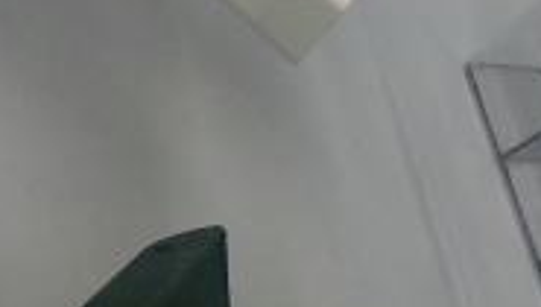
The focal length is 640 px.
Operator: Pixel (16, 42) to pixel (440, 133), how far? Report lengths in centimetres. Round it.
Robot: 13 cm
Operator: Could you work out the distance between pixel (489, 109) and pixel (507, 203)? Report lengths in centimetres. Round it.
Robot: 4 cm
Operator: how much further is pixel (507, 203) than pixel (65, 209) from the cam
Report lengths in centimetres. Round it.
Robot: 6 cm
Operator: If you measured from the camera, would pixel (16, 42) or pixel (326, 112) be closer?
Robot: pixel (16, 42)
